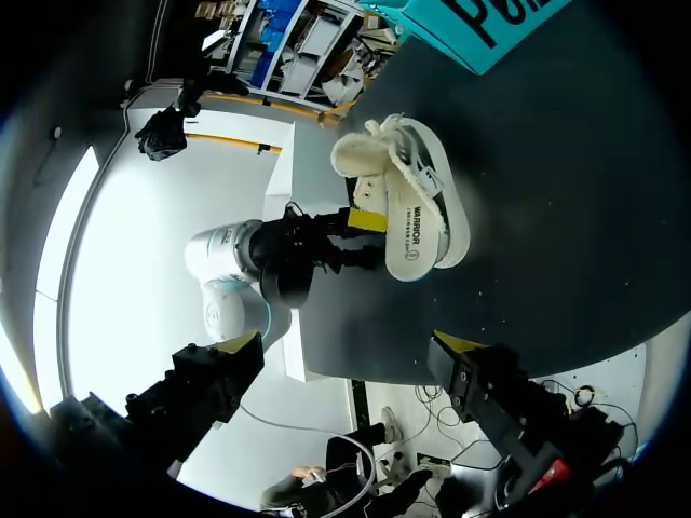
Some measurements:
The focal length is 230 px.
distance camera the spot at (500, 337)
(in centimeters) about 20 centimeters
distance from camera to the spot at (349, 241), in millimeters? about 508 millimeters
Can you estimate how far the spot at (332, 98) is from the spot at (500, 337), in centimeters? about 264 centimeters
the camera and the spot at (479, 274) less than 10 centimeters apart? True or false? false
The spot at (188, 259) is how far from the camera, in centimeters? about 36 centimeters
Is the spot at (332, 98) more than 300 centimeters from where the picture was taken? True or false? false
